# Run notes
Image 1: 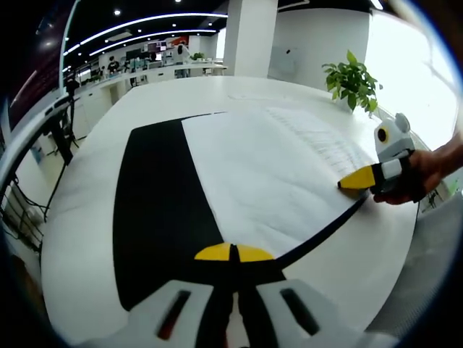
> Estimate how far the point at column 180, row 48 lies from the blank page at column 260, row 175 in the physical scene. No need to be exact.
Around 473 centimeters.
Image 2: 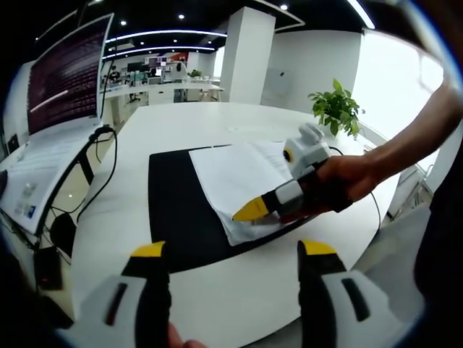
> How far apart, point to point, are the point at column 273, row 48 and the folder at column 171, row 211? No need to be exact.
Approximately 414 centimeters.
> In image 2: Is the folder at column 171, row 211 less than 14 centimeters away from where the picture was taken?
No.
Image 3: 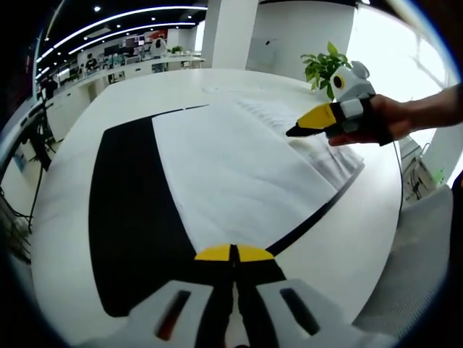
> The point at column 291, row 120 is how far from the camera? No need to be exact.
It's about 32 centimeters away.
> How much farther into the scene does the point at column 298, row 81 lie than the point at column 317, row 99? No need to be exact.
Something like 47 centimeters.
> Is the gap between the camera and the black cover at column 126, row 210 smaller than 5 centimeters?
No.
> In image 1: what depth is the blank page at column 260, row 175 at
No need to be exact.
19 centimeters, roughly.
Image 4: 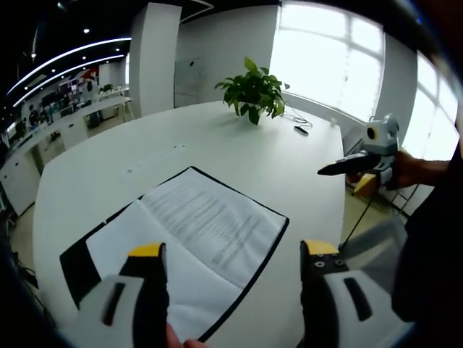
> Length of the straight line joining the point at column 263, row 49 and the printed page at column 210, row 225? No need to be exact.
Close to 266 centimeters.
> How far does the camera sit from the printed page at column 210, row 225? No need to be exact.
That's 29 centimeters.
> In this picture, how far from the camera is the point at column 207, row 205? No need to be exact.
The point at column 207, row 205 sits about 33 centimeters away.
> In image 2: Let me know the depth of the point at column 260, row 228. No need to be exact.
I'd say 24 centimeters.
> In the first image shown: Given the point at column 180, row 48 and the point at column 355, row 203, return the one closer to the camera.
The point at column 355, row 203 is closer.
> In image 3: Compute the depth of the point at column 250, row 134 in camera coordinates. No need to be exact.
Close to 24 centimeters.
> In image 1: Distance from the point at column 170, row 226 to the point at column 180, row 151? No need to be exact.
Looks like 12 centimeters.
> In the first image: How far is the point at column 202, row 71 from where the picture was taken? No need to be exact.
400 centimeters or so.
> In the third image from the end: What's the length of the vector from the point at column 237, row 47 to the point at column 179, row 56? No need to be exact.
504 centimeters
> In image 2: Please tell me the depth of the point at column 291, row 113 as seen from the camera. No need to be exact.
117 centimeters.
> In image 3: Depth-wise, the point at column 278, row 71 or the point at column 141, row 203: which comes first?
The nearer one is the point at column 141, row 203.
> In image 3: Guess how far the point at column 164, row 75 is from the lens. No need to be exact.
Close to 62 centimeters.
